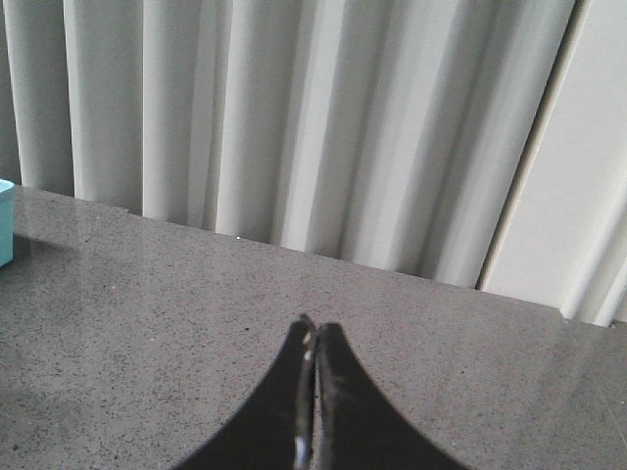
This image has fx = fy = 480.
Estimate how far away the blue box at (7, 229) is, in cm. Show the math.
Actual size ≈ 10.1 cm
Edge pixels: (7, 180), (7, 262)
Apparent size = 262 − 180 = 82 px
Distance = focal length × actual size / apparent size = 480 × 10.1 / 82 = 59.1 cm
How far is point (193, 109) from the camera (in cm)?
70.6
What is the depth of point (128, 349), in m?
0.497
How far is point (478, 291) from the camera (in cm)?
70.9
